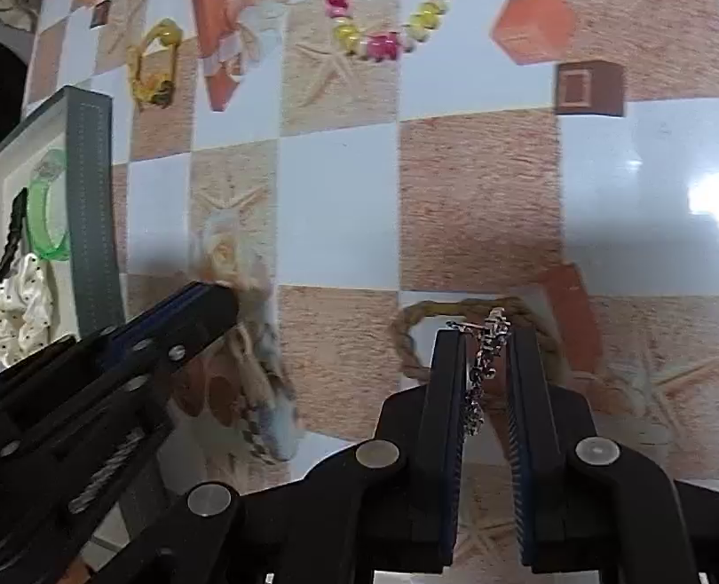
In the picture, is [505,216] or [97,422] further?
[505,216]

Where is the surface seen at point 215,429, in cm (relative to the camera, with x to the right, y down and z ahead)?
(-8.0, 7.5, 28.4)

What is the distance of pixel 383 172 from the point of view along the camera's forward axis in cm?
21.4

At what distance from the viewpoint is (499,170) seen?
0.188 m

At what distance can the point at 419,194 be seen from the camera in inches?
8.12

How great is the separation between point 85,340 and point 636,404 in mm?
211

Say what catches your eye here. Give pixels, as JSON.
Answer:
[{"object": "small silver chain", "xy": [481, 360]}]

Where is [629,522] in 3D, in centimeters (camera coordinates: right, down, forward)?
(3.2, 3.0, 5.9)

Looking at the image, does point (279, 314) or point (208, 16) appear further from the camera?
point (208, 16)

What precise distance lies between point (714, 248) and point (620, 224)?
1.30 inches

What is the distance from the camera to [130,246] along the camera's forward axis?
316 millimetres

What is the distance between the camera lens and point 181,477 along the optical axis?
309 millimetres

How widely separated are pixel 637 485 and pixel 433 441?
0.105 ft

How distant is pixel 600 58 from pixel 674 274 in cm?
8.0

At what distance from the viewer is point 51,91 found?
0.379 meters

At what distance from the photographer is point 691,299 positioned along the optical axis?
15.5cm

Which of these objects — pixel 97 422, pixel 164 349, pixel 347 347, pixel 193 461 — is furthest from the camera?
pixel 193 461

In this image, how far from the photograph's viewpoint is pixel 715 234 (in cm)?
14.8
